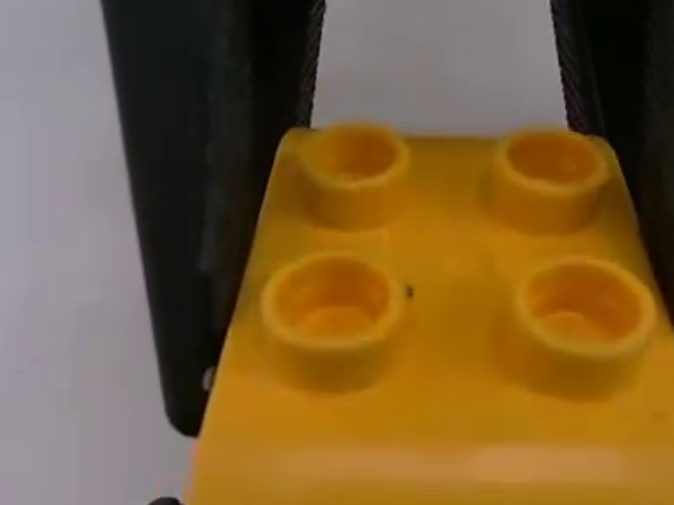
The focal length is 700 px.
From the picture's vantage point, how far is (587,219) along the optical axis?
6.2 centimetres

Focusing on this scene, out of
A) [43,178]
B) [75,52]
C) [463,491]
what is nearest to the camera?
[463,491]

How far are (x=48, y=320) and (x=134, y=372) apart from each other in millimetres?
21

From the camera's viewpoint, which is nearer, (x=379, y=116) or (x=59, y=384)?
(x=59, y=384)

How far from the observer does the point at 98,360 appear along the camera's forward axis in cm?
12.8

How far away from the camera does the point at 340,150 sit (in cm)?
6.8

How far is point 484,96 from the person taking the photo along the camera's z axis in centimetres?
17.1

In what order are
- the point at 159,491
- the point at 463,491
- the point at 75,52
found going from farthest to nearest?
1. the point at 75,52
2. the point at 159,491
3. the point at 463,491

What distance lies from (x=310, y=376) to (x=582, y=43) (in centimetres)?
6.4

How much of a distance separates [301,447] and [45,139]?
143mm

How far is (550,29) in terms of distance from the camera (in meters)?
0.190

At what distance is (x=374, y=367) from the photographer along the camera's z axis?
5.2 centimetres

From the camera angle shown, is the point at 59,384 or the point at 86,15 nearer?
the point at 59,384

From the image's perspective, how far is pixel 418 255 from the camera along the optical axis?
0.062 meters

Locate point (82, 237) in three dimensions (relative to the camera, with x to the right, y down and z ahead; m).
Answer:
(-0.052, -0.003, 0.148)

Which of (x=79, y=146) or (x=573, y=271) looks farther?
(x=79, y=146)

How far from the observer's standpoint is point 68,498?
0.111 metres

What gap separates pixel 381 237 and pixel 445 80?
122 millimetres

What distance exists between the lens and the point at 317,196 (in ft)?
0.209

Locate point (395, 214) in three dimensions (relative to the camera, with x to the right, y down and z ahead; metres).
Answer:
(0.006, -0.004, 0.065)

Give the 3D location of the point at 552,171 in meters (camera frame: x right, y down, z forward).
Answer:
(0.021, -0.008, 0.066)

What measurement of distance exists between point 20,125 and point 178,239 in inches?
5.42
